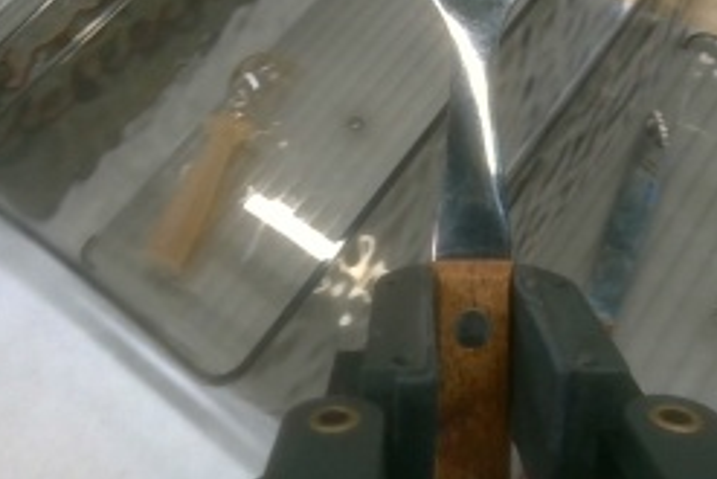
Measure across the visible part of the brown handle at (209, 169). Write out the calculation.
True size ≈ 7.9 cm
Endpoints: (162, 264), (236, 116)
Apparent size = √((236 − 162)² + (264 − 116)²) = 165 px
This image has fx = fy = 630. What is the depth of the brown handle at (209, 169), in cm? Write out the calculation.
Distance = focal length × true size ÷ apparent size = 630 × 7.9 ÷ 165 = 30.2 cm
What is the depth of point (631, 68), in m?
0.251
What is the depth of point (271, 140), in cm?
30.8
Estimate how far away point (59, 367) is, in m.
0.277
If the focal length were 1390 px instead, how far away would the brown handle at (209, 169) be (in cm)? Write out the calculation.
Distance = focal length × true size ÷ apparent size = 1390 × 7.9 ÷ 165 = 66.6 cm
